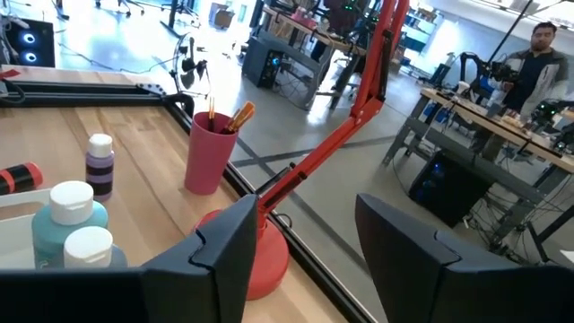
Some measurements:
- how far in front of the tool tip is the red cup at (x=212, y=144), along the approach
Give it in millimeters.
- 334 mm
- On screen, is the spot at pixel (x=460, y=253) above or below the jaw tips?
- below
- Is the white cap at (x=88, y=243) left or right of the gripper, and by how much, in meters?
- left 0.140 m
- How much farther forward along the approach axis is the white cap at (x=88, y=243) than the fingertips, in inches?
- 2.4 in
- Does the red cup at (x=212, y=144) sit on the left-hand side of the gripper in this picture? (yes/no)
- yes
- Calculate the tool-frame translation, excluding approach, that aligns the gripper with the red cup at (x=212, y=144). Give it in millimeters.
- left 124 mm and down 83 mm
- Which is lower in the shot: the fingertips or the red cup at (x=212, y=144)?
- the fingertips
